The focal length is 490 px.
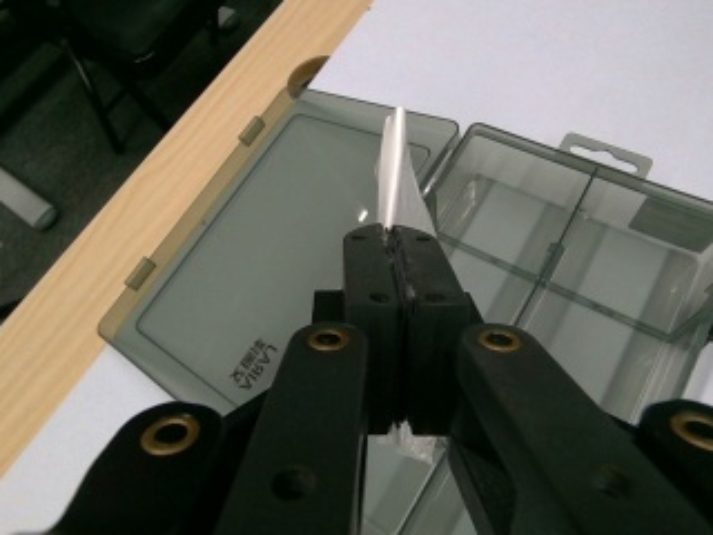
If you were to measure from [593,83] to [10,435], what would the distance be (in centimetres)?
41.4

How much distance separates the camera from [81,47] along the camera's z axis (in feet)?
2.68

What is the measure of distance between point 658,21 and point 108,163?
1.24 metres

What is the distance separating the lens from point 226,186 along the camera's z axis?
0.31 m

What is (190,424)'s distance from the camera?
0.06 metres

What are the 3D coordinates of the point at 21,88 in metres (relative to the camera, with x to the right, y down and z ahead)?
(-0.999, -0.535, 1.429)

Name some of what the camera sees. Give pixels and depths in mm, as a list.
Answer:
- card (397, 177): 143 mm
- open lid (264, 268): 277 mm

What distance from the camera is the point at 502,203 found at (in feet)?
0.88

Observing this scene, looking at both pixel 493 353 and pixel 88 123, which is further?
pixel 88 123

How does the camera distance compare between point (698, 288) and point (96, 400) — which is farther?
point (96, 400)

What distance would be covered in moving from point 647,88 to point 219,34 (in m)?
1.30

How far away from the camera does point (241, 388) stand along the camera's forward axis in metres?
0.24

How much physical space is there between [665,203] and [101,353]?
0.31 metres

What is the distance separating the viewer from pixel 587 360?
227 millimetres

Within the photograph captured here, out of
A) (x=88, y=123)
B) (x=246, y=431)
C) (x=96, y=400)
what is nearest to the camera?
(x=246, y=431)

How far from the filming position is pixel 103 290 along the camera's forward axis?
0.32 metres

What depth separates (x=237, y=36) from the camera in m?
1.32

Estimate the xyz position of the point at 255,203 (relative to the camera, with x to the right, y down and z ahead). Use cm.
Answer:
(-6.2, -3.9, 29.8)
